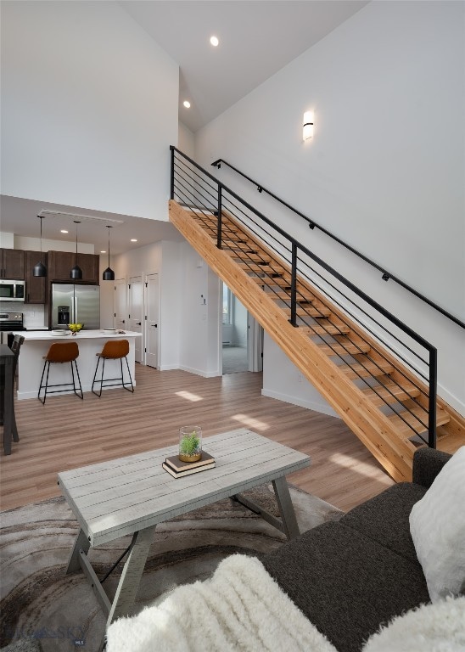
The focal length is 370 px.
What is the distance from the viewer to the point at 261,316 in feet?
13.3

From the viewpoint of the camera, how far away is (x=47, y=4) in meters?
4.93

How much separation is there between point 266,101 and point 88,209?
3238 millimetres

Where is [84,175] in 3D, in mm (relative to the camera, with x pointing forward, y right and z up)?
(5195, -2089, 2125)

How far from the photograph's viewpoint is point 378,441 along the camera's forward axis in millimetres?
2945

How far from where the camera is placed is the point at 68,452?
11.5 ft

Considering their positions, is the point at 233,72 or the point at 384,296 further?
the point at 233,72

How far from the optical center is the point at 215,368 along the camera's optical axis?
7.37m

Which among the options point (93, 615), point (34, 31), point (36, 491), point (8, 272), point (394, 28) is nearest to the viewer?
point (93, 615)

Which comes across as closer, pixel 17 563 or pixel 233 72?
pixel 17 563

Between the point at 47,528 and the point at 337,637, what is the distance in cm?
200

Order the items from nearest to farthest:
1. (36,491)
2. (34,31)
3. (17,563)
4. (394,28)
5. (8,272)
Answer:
(17,563)
(36,491)
(394,28)
(34,31)
(8,272)

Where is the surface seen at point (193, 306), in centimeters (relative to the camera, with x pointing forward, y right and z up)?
(762, -80, 39)

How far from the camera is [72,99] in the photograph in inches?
201

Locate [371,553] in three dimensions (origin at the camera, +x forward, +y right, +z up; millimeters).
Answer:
(1364, 514, -841)

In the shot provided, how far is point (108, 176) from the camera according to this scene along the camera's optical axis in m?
5.38

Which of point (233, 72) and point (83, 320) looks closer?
point (233, 72)

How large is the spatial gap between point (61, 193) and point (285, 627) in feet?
17.7

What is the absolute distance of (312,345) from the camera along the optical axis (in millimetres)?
3486

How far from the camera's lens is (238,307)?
13242 millimetres

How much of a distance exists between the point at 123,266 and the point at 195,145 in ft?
11.3

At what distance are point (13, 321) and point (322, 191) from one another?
6659 millimetres

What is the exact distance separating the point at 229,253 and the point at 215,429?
87.9 inches
